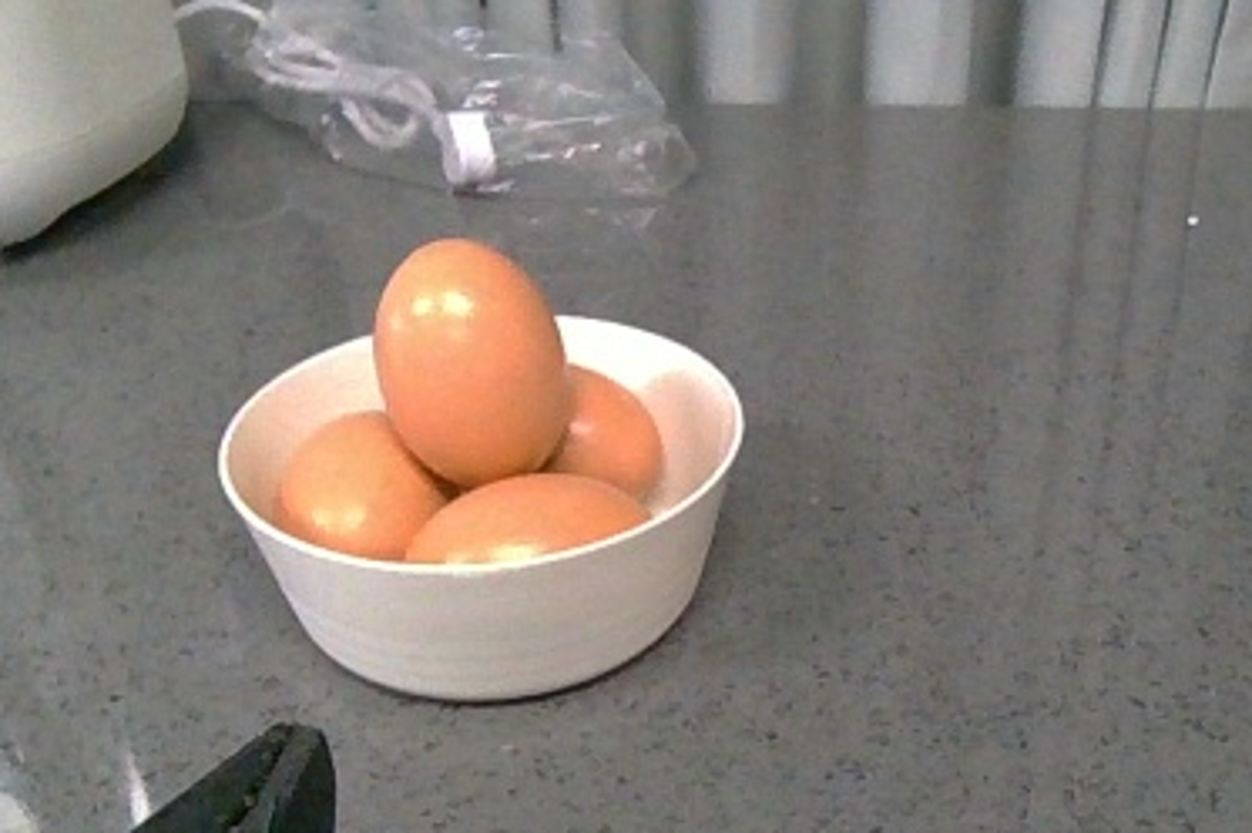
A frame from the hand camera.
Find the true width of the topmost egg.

4.0 cm.

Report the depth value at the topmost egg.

29.0 cm.

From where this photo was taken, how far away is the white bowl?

27.7 cm.

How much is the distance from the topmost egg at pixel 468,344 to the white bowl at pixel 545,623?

6.3 cm.

